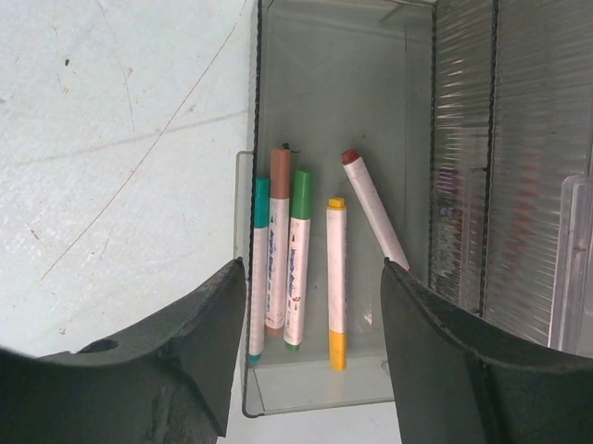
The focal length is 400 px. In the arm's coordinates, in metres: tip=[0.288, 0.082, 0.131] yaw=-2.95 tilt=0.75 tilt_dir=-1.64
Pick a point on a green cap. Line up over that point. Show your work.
Green cap: pixel (301, 187)
Going straight down, the gripper lands at: (274, 221)
Offset right in the picture ≈ 0.017 m
Offset up in the picture ≈ 0.021 m
Picture right, in the arm's axes = (cos(yaw), sin(yaw)) = (cos(-2.95), sin(-2.95)) = (-0.982, -0.190)
Picture up, in the arm's axes = (-sin(yaw), cos(yaw)) = (0.190, -0.982)
Move = offset right × picture right + offset up × picture up = 0.017 × (-0.982, -0.190) + 0.021 × (0.190, -0.982) = (-0.013, -0.024) m
New position = tip + move = (0.288, 0.082) + (-0.013, -0.024) = (0.275, 0.058) m
Length of the move = √((-0.013)² + (-0.024)²) = 0.027 m
Lined up before the move (within 0.02 m)? 0.027 ≥ 0.02, so no
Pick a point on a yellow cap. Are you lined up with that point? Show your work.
Yellow cap: pixel (337, 338)
Going straight down, the gripper lands at: (274, 221)
Offset right in the picture ≈ 0.046 m
Offset up in the picture ≈ -0.087 m
Picture right, in the arm's axes = (cos(yaw), sin(yaw)) = (cos(-2.95), sin(-2.95)) = (-0.982, -0.190)
Picture up, in the arm's axes = (-sin(yaw), cos(yaw)) = (0.190, -0.982)
Move = offset right × picture right + offset up × picture up = 0.046 × (-0.982, -0.190) + (-0.087) × (0.190, -0.982) = (-0.062, 0.077) m
New position = tip + move = (0.288, 0.082) + (-0.062, 0.077) = (0.226, 0.159) m
Length of the move = √((-0.062)² + 0.077²) = 0.099 m
Lined up (within 0.02 m)? 0.099 ≥ 0.02, so no
